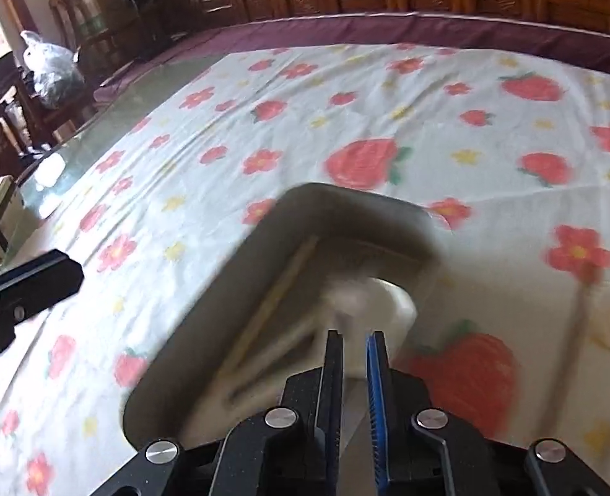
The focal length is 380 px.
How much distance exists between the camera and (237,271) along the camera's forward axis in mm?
248

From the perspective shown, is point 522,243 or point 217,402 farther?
point 522,243

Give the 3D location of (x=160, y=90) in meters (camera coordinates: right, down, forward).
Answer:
(-0.309, -0.323, 0.707)

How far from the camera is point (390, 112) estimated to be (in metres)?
0.402

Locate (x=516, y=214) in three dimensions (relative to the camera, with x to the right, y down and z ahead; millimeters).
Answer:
(164, -27, 265)

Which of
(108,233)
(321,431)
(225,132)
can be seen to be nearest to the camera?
(321,431)

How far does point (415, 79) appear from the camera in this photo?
44.2cm

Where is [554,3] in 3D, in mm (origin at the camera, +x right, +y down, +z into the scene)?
(673, -700, 735)

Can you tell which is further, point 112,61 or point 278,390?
point 112,61

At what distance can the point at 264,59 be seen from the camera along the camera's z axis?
63.8 cm

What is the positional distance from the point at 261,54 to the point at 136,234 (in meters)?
0.458

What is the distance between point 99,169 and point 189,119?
0.550 feet

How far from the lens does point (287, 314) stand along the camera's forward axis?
10.41 inches

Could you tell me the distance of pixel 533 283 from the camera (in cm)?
22.4

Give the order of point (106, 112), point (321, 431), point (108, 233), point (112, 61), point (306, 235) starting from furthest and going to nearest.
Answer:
point (112, 61)
point (106, 112)
point (108, 233)
point (306, 235)
point (321, 431)

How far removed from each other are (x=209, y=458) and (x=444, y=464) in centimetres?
5.1

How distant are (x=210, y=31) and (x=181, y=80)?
972 millimetres

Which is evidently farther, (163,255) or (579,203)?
(163,255)

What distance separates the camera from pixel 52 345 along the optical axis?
0.316 metres

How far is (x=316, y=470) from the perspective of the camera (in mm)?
67

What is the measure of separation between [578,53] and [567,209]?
0.694 metres

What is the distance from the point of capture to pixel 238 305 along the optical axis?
25.5cm

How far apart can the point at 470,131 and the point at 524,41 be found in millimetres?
631
